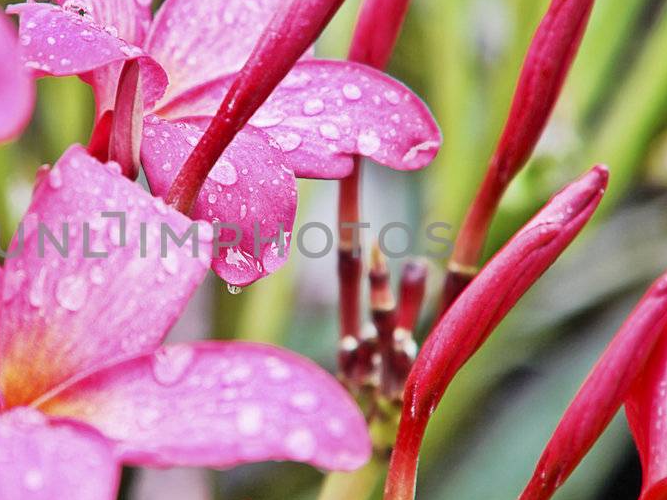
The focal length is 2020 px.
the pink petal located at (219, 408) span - 1.3 inches
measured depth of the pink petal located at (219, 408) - 8.4 inches
